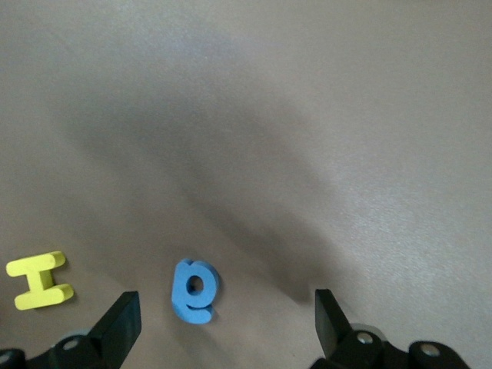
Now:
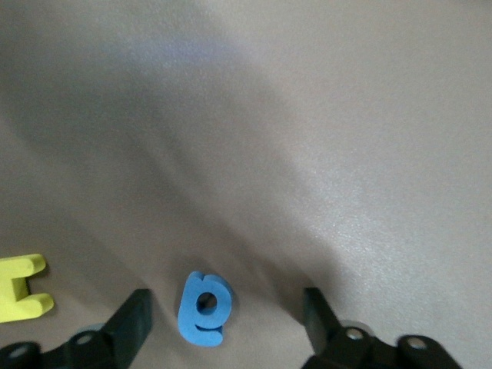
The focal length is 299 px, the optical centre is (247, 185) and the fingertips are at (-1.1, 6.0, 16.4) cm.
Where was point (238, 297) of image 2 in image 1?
[224, 279]
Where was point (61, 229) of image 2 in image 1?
[78, 228]
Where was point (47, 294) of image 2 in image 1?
[67, 284]
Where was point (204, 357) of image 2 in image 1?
[198, 335]
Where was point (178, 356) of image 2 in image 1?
[176, 333]
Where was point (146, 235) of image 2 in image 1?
[147, 228]
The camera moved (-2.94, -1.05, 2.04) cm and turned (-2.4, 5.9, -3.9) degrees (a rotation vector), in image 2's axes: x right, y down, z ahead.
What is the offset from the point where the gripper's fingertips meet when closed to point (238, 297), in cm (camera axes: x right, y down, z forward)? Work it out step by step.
Same point in image 1: (224, 279)
Lens distortion: small
With the camera's turn undone = (224, 279) rotated by (2.4, -5.9, 3.9) degrees = (187, 264)
Parallax in x = 187 - 238 = -51 px
Pixels from centre = 187 - 247 = -60 px
Depth = (focal length * move right - pixels from centre * move ahead) / parallax = (299 * (-2.94) - (-60) * 2.04) / (-51) = (-879.06 - (-122.4)) / (-51) = -756.66 / (-51) = 14.8 cm
Right of the camera = (x - centre x) * depth / focal length = (238 - 247) * 14.8 / 299 = -0.4 cm
Down from the camera = (y - centre y) * depth / focal length = (297 - 185) * 14.8 / 299 = 5.5 cm
From the fingertips = (right, down, depth) - fingertips = (-0.4, 5.5, 14.8) - (-1.1, 6.0, 16.4) = (0.7, -0.5, -1.6) cm
Between the fingers? yes
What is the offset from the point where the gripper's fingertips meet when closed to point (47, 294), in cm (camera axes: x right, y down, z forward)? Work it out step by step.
Same point in image 1: (67, 284)
Lens distortion: small
With the camera's turn undone = (67, 284) rotated by (2.4, -5.9, 3.9) degrees = (18, 263)
Parallax in y = 263 - 294 = -31 px
Pixels from centre = 263 - 185 = 78 px
Depth = (focal length * move down - pixels from centre * move ahead) / parallax = (299 * (-1.05) - 78 * 2.04) / (-31) = (-313.95 - 159.12) / (-31) = -473.07 / (-31) = 15.3 cm
Right of the camera: about -10.4 cm
Down from the camera: about 5.7 cm
From the fingertips = (right, down, depth) - fingertips = (-10.4, 5.7, 15.3) - (-1.1, 6.0, 16.4) = (-9.3, -0.3, -1.1) cm
Between the fingers? no
